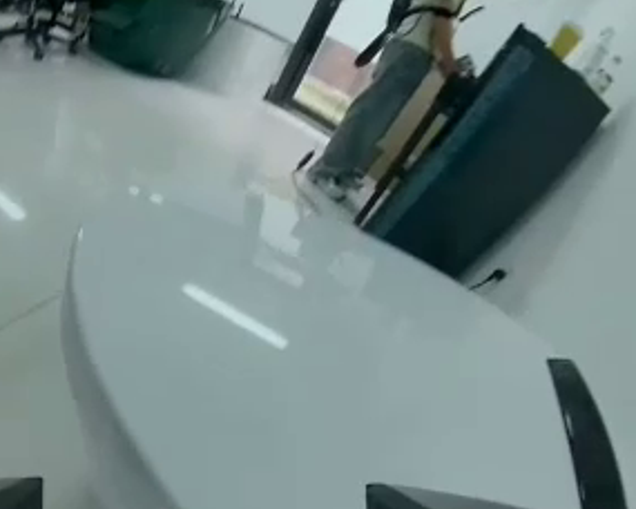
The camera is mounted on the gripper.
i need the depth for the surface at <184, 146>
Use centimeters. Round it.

152 cm

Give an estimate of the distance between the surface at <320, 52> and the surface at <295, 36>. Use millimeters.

277 mm

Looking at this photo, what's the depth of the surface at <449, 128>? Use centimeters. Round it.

125 cm

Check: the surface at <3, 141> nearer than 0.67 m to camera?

No

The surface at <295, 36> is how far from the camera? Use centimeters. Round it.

312 cm

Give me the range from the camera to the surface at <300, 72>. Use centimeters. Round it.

323 cm

